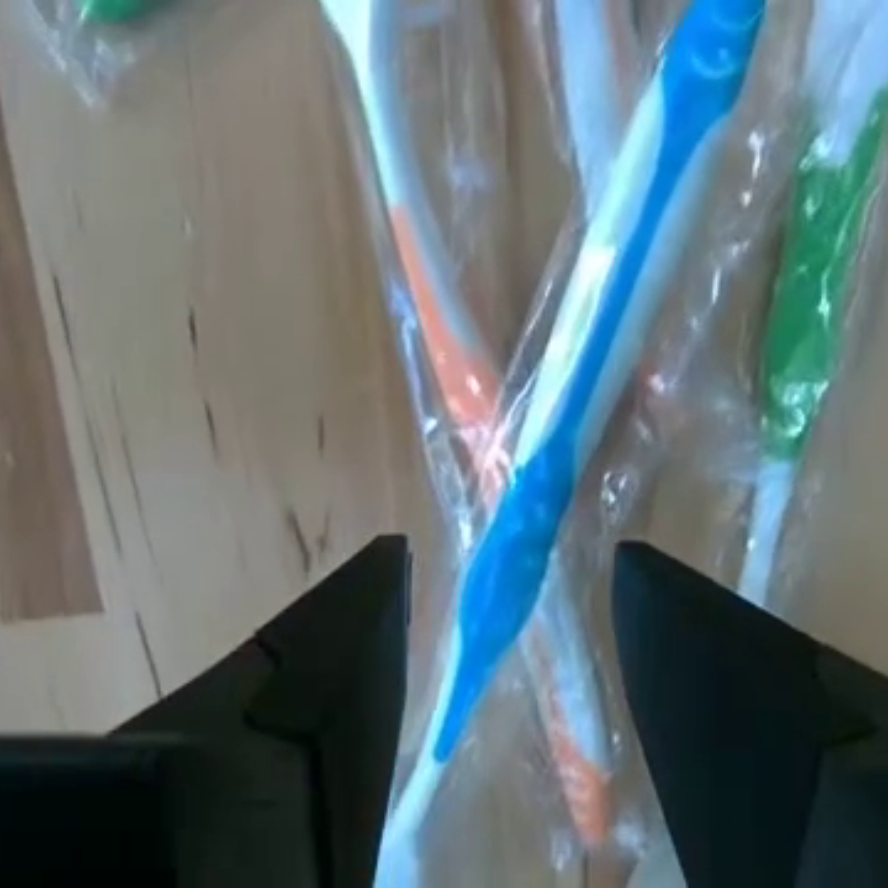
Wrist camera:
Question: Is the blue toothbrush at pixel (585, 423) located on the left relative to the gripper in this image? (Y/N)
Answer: N

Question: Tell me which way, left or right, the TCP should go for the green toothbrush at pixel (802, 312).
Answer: right

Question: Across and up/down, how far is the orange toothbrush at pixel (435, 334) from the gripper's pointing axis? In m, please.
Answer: left: 0.011 m, up: 0.030 m

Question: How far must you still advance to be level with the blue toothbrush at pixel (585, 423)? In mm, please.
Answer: roughly 23 mm

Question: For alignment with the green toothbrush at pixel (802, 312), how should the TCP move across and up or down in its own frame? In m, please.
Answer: right: 0.052 m, up: 0.031 m

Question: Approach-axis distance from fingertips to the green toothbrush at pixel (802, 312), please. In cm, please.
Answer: roughly 4.1 cm

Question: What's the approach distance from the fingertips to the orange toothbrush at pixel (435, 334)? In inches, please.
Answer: roughly 1.1 in

